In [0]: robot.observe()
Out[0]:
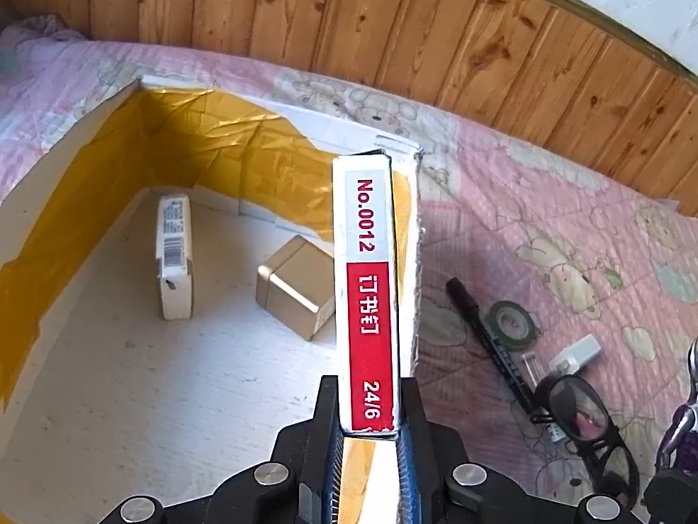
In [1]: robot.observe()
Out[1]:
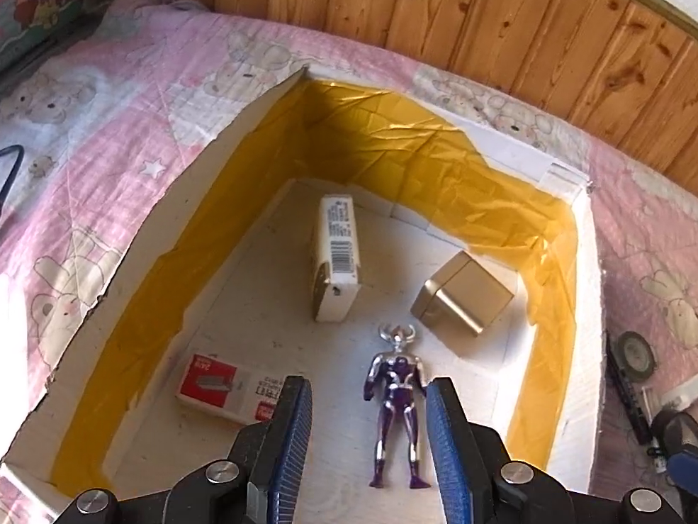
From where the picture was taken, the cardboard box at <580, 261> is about 25.2 centimeters away.
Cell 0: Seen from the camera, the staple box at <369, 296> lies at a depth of 10.0 centimeters.
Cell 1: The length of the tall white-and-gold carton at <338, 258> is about 8.9 centimeters.
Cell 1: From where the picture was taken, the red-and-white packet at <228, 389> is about 25.3 centimeters away.
